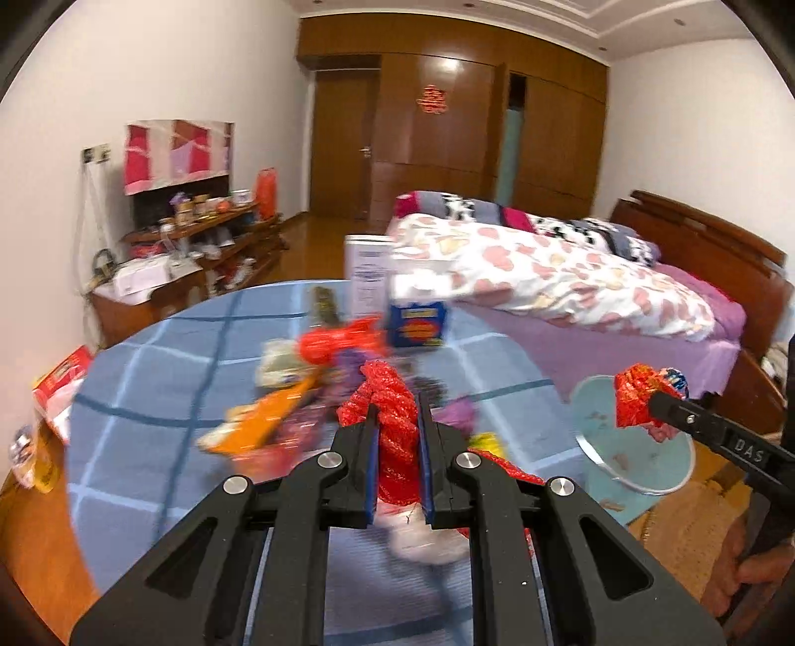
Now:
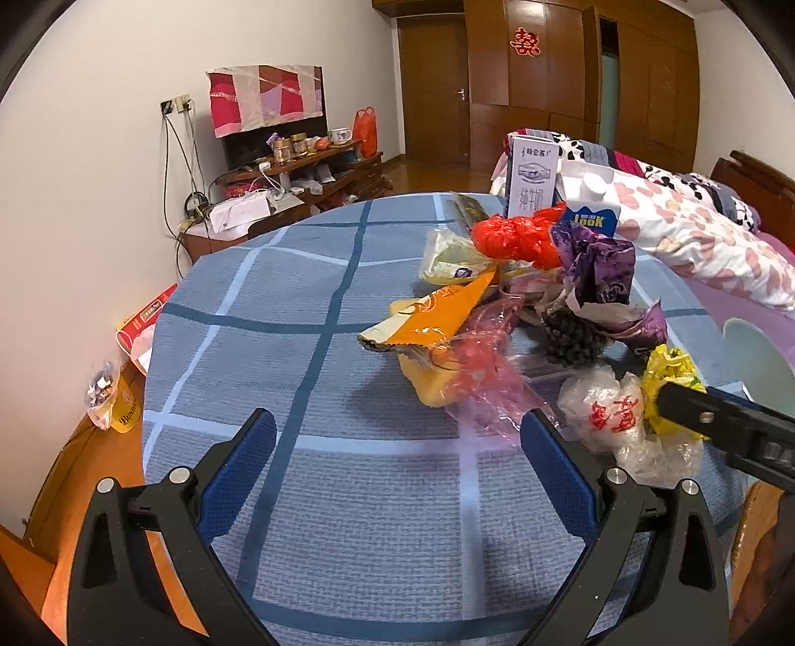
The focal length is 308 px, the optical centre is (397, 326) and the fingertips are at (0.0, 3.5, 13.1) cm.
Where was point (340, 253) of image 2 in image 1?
[207, 350]
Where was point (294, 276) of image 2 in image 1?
[169, 374]
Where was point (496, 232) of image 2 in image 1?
[313, 346]
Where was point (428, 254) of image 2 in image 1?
[261, 365]
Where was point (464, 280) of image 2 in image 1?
[292, 383]
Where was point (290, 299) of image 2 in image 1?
[165, 395]
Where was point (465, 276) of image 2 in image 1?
[294, 380]
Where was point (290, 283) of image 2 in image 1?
[165, 380]
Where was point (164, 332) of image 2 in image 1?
[76, 419]
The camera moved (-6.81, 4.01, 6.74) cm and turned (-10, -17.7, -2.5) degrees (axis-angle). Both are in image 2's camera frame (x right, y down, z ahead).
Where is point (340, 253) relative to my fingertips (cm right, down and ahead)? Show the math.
Match in image 1: (207, 350)
Lens distortion: too large to triangulate
Estimated depth ≈ 33.7 cm
Right of the camera ≈ -6.6 cm
Down from the camera ≈ -8.3 cm
From the fingertips = (right, down, depth) - fingertips = (-6.6, -8.3, 33.7) - (0.0, 3.5, 13.1) = (-6.6, -11.8, 20.6) cm
Would closing now pinch that exact spot? no
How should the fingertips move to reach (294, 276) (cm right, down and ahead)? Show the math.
Match in image 1: (169, 374)
Lens distortion: too large to triangulate
Estimated depth ≈ 29.1 cm
Right of the camera ≈ -10.3 cm
Down from the camera ≈ -5.0 cm
From the fingertips = (right, down, depth) - fingertips = (-10.3, -5.0, 29.1) - (0.0, 3.5, 13.1) = (-10.3, -8.5, 16.0) cm
Would closing now pinch that exact spot? no
